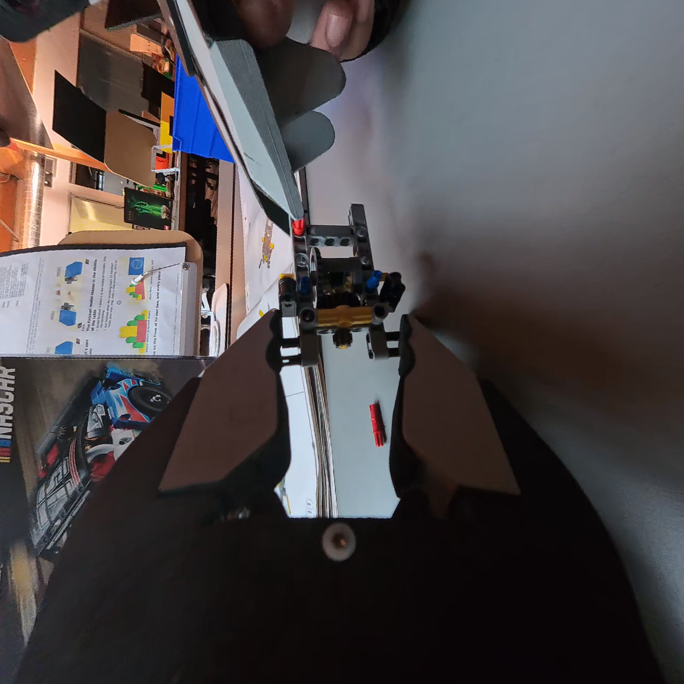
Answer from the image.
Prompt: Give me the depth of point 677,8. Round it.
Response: Approx. 8 cm

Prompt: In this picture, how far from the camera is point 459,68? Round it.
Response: Approx. 13 cm

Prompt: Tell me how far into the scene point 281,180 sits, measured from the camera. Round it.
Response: Approx. 12 cm

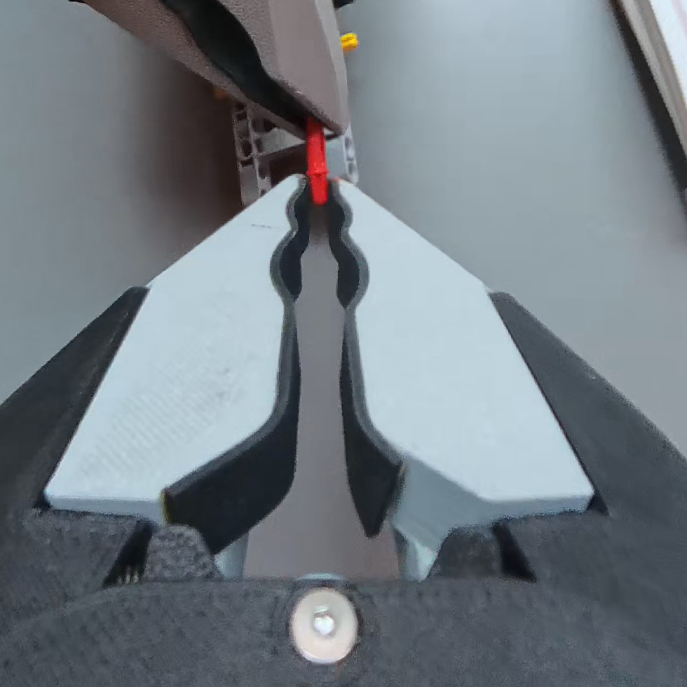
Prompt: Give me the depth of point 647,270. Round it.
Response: Approx. 17 cm

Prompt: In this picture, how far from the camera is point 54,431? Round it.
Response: Approx. 7 cm

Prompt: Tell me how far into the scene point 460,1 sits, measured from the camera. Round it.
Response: Approx. 16 cm

